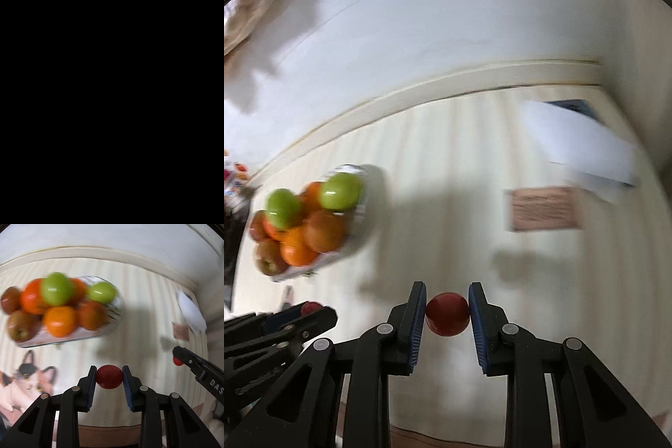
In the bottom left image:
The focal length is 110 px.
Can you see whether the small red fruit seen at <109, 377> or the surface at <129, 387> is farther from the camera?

the small red fruit seen at <109, 377>

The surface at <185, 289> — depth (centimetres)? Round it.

35 cm

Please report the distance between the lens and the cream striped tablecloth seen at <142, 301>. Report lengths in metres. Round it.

0.27 m

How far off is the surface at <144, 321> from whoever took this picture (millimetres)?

256 mm

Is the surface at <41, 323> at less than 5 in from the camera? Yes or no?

no

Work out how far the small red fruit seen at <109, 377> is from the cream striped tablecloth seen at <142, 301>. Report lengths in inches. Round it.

9 in

